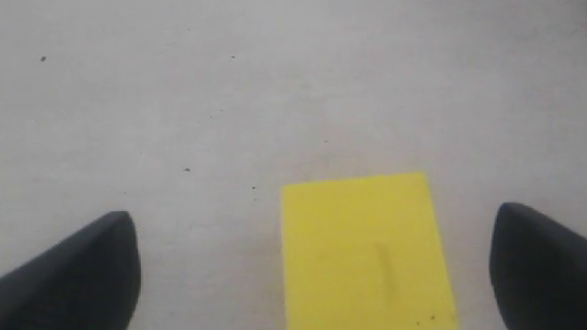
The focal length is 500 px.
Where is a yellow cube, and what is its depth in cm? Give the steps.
Location: (370, 288)
Endpoints: (285, 274), (444, 259)
Size in pixels = √((444 - 285)² + (274 - 259)²) = 160 px
True size ≈ 6.0 cm
Distance from the camera = focal length × true size / size in pixels = 500 × 6.0 / 160 = 18.8 cm
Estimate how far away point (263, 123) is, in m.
0.293
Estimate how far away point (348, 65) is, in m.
0.311
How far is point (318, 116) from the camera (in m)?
0.293
